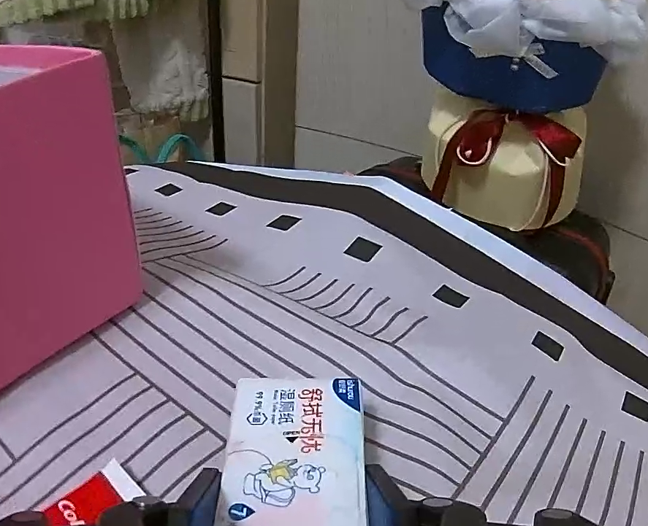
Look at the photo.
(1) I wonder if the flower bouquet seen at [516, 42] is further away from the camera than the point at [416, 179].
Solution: No.
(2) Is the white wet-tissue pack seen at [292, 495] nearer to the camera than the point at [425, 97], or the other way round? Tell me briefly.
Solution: The white wet-tissue pack seen at [292, 495].
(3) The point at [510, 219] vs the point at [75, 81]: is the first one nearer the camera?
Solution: No.
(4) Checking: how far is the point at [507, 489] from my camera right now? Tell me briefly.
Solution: 16.8 centimetres, roughly.
